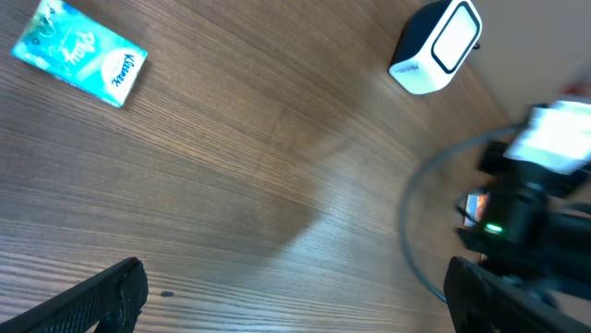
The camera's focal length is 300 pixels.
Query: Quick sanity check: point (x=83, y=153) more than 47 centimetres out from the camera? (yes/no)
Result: No.
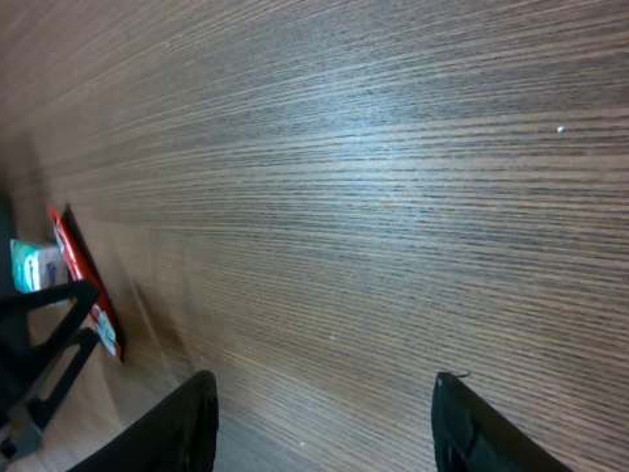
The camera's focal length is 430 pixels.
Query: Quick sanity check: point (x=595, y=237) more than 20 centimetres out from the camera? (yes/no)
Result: No.
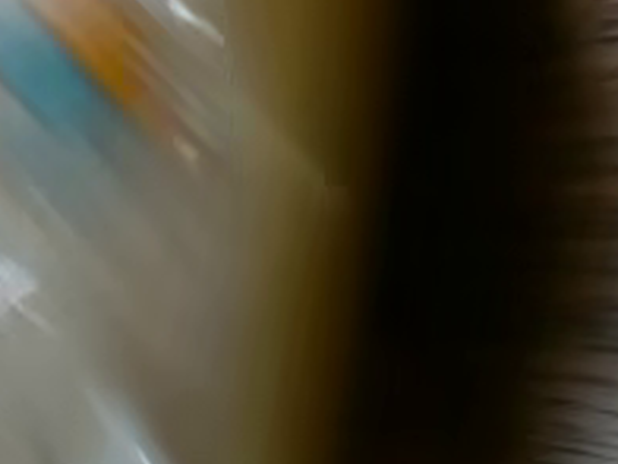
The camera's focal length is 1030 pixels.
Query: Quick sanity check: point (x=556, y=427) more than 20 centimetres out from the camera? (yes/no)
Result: No.
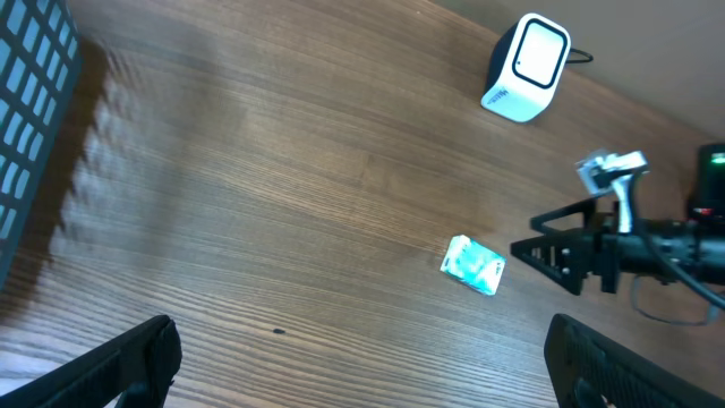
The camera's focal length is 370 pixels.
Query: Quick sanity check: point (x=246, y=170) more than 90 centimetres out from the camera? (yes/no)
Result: No.
